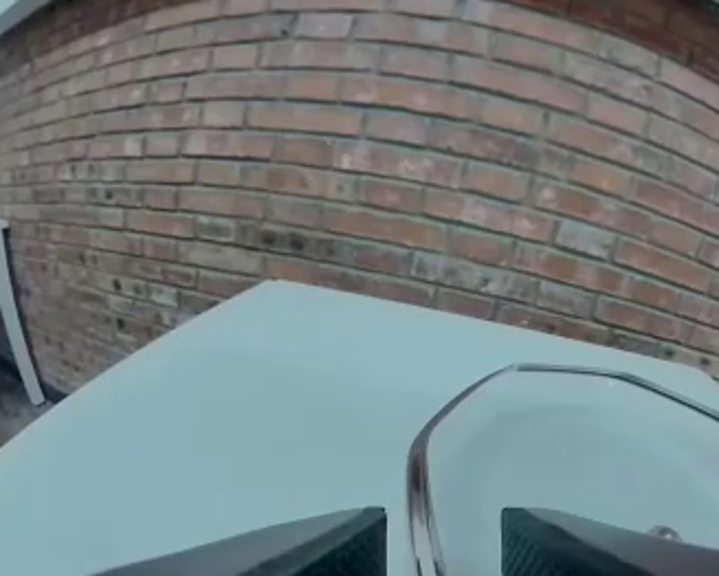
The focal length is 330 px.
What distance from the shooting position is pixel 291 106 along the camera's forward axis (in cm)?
61.6

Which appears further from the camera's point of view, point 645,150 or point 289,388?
point 645,150

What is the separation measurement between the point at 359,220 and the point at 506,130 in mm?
302

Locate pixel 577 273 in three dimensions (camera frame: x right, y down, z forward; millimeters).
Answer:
(390, -39, 523)

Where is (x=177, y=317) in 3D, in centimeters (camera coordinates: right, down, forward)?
(-45.8, 6.2, 82.3)

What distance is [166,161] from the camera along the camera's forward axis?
0.726 meters

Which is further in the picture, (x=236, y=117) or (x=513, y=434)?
(x=236, y=117)

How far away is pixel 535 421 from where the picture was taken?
0.842 feet

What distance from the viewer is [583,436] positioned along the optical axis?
234mm

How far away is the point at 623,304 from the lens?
1.652 ft

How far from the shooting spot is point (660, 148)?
0.426 meters

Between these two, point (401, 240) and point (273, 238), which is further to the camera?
point (273, 238)

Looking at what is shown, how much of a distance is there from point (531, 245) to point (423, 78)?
0.347 m

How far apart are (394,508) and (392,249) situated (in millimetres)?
495

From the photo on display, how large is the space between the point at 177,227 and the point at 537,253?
761 millimetres

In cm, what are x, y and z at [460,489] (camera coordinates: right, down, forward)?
(6.2, 13.2, 18.5)

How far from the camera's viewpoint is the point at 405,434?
238mm

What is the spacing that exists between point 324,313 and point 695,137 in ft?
2.335

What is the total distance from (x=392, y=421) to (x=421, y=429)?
2.4cm

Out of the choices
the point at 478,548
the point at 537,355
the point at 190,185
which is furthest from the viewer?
the point at 190,185

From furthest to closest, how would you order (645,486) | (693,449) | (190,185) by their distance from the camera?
(190,185) > (693,449) > (645,486)

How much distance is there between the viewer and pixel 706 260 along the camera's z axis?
0.427m

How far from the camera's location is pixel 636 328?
503 millimetres
